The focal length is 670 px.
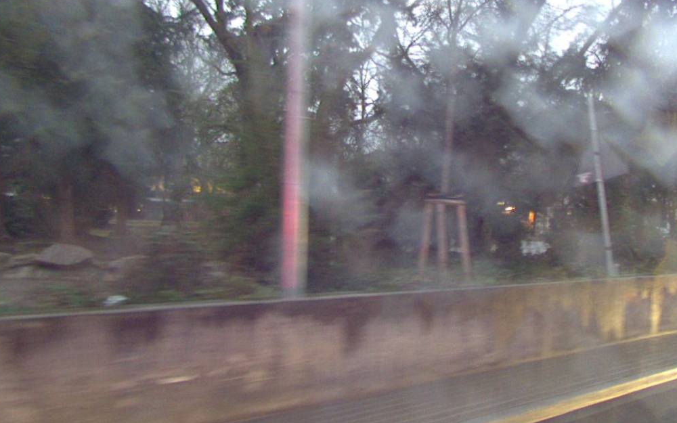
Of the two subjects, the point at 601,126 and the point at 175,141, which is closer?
the point at 601,126

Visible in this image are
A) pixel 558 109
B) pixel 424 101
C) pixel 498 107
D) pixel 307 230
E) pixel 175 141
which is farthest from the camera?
pixel 175 141

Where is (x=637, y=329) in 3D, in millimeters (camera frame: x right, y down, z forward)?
(3736, 1428, 8304)

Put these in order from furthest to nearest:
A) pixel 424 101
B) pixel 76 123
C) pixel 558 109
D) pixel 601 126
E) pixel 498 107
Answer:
pixel 76 123, pixel 424 101, pixel 558 109, pixel 498 107, pixel 601 126

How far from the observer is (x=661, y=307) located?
8.70m

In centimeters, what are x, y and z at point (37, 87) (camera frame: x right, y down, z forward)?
(-815, -322, 1846)

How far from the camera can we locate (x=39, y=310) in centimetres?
649

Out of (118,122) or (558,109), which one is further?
(118,122)

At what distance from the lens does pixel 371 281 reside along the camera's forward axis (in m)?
10.2

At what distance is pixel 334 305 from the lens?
9.12 m

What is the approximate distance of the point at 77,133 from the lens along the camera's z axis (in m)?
21.3

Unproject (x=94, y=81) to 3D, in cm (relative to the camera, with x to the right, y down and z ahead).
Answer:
(-707, -362, 1972)

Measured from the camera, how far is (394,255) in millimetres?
16955

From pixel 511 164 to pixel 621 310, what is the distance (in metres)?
6.27

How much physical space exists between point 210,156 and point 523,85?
7.07 m

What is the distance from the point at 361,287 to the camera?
923cm

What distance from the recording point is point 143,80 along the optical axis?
24531 millimetres

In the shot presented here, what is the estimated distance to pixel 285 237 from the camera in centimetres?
882

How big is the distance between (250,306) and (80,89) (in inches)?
593

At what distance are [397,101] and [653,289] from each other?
770 cm

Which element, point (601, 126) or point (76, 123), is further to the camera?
point (76, 123)

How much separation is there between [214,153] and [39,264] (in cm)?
881

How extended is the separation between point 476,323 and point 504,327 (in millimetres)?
426
